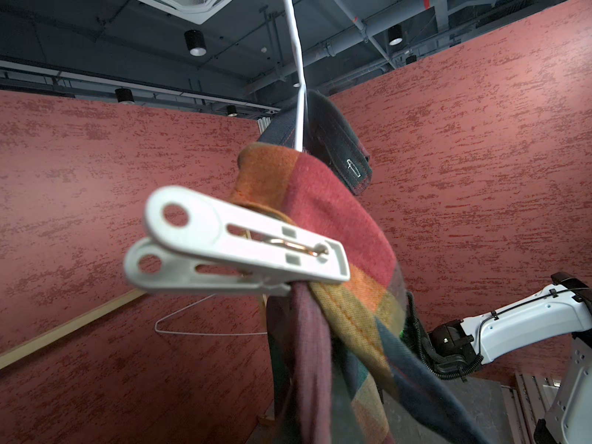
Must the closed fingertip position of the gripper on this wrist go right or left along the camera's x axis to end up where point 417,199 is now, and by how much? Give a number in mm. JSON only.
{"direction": "right", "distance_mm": 381}

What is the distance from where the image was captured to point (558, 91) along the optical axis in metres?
0.536

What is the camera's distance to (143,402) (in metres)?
0.572

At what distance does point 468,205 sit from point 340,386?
0.799 meters

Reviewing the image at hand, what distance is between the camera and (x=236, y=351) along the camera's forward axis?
0.787 m

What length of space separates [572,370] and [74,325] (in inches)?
34.37

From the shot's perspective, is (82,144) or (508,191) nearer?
(82,144)

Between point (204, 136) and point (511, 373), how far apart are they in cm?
117.2

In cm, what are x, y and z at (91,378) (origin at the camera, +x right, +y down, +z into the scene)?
(-38.2, 27.6, 50.5)

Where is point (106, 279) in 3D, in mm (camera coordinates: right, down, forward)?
(-377, 108, 535)

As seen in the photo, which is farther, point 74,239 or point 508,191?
point 508,191

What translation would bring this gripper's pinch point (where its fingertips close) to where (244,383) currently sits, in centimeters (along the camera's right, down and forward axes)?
(-16.7, 42.3, 70.6)

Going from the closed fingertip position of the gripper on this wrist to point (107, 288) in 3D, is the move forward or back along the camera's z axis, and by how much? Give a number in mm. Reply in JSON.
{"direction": "forward", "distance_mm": 442}

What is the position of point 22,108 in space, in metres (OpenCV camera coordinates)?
(-0.458, -0.179, 0.460)

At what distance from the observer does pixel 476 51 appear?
1.953 ft

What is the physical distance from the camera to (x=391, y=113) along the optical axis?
0.740m

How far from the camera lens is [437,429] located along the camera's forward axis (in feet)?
0.220

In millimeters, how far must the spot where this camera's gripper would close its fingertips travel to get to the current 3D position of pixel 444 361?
454

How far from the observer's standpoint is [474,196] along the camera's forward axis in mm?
678

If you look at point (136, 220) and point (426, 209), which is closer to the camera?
point (136, 220)

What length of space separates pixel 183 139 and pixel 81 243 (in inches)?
12.88

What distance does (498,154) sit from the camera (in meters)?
0.626

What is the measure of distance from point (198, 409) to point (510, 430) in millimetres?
811

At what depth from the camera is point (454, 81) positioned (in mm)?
635

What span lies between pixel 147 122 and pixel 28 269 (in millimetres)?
354
